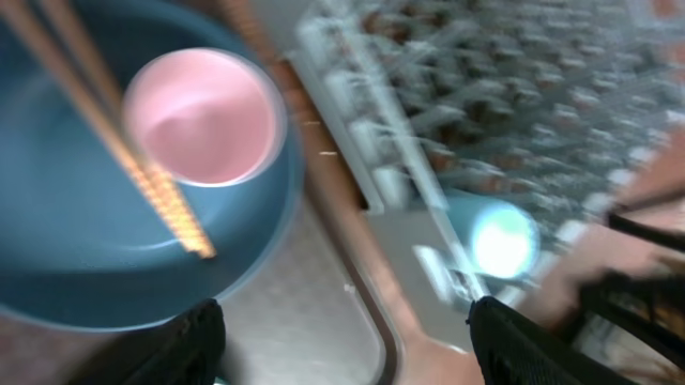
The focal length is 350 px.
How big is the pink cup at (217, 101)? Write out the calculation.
Actual span ≈ 7.5 cm
Endpoints: (165, 168), (248, 62)
Span in pixels = √((248 - 165)² + (168 - 62)²) = 135 px
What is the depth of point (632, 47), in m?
0.467
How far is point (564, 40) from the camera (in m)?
0.445
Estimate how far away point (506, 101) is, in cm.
39.8
